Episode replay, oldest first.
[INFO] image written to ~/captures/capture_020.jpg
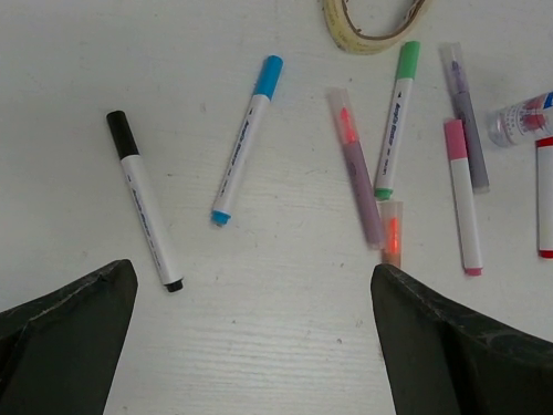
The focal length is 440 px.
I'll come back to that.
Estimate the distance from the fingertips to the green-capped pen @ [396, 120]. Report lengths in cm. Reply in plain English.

That's about 22.2 centimetres.

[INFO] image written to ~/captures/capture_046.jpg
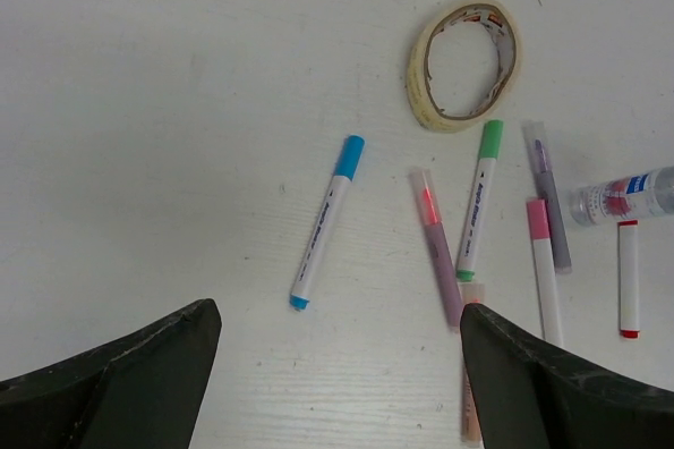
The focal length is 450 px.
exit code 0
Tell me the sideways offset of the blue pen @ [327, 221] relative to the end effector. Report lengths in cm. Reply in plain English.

About 1.4 centimetres left.

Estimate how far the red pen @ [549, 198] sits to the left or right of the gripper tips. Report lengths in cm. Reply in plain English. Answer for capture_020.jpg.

Roughly 23.9 centimetres right for the red pen @ [549, 198].

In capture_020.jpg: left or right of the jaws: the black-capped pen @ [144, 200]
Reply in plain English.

The black-capped pen @ [144, 200]? left.

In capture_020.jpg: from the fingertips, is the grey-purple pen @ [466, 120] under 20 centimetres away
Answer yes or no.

No.

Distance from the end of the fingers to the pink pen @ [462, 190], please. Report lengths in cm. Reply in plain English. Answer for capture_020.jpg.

Roughly 24.8 centimetres.

